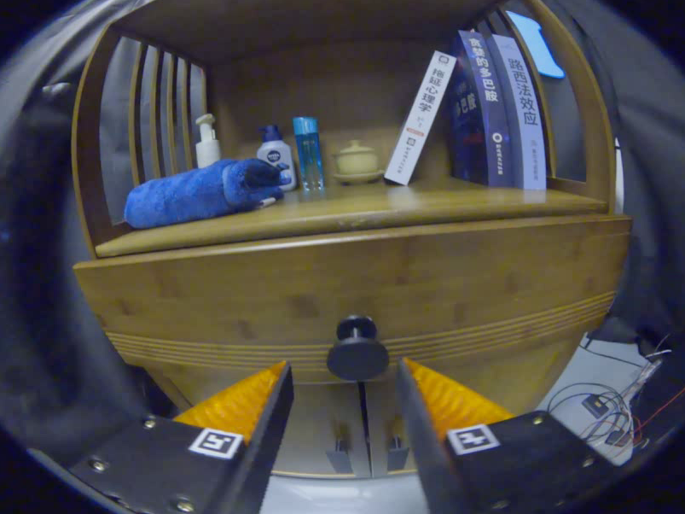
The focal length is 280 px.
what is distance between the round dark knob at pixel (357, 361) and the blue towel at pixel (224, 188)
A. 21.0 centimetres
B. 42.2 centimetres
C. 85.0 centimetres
A
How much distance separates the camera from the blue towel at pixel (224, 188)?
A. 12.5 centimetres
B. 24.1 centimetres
B
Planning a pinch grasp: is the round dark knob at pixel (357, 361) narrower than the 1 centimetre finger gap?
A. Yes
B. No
B
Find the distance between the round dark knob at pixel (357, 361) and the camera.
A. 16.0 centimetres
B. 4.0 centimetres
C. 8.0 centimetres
A
